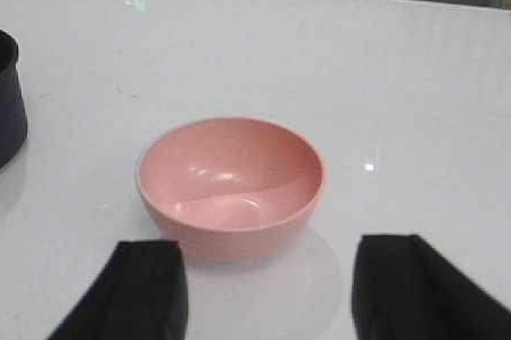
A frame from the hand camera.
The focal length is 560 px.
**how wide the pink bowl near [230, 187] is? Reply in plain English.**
Edge to edge, the pink bowl near [230, 187] spans 0.127 m.

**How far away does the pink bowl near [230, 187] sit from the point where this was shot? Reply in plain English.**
The pink bowl near [230, 187] sits 0.452 m from the camera.

